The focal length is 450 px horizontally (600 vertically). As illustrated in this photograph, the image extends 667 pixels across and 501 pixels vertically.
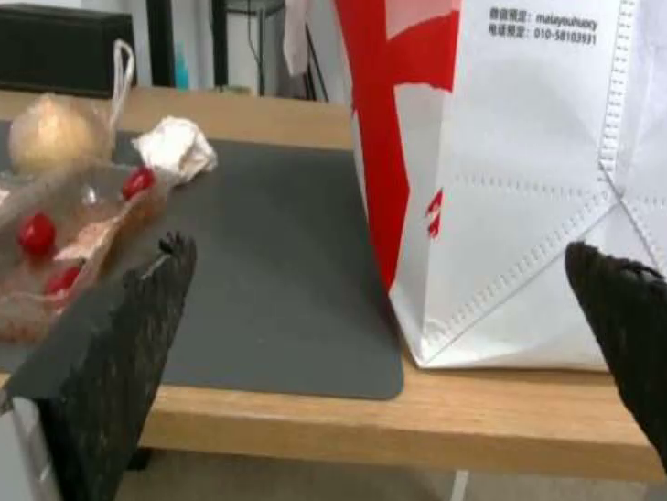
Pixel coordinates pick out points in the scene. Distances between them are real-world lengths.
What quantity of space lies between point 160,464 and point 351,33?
3.761 feet

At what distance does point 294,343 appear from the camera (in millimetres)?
300

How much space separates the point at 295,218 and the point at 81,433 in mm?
367

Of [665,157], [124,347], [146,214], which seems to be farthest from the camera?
[146,214]

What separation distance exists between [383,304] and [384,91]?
0.404 ft

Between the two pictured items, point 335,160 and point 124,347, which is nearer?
point 124,347

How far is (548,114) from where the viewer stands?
0.800 feet

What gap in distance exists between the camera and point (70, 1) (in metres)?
0.833

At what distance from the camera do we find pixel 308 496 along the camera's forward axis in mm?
1147

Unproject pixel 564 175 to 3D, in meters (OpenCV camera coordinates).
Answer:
(0.133, -0.032, 0.252)

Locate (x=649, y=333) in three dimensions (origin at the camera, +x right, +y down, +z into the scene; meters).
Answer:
(0.067, 0.013, 0.092)

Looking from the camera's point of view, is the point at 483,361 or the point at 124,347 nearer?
the point at 124,347

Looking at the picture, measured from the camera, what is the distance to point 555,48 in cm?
23.6

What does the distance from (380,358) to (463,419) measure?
0.060 meters

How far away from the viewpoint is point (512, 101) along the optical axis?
243 millimetres

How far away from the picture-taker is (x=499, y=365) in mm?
286

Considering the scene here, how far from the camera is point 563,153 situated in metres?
0.249

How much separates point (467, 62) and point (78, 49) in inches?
27.99

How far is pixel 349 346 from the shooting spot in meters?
0.301

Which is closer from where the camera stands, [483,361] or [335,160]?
[483,361]

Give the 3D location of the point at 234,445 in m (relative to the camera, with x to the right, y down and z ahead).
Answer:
(-0.058, 0.086, 0.262)

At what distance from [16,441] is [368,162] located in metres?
0.256

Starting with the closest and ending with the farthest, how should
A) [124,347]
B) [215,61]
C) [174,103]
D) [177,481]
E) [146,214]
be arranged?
1. [124,347]
2. [146,214]
3. [174,103]
4. [177,481]
5. [215,61]
